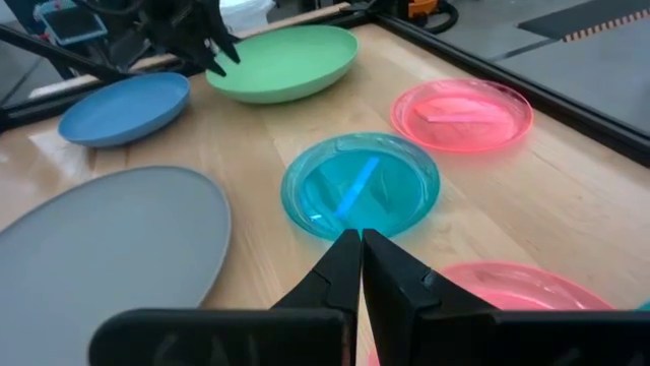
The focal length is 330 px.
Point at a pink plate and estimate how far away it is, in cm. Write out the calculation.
Location: (459, 115)
Endpoints: (391, 115), (532, 115)
Span in the image = 532 - 391 = 141 px
Real span ≈ 15.8 cm
Distance = focal length * real span / span in the image = 330 * 15.8 / 141 = 37.0 cm
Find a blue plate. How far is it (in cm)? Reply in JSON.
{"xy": [129, 108], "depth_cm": 53.7}
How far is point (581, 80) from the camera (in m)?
2.029
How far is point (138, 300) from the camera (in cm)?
27.3
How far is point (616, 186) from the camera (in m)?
0.292
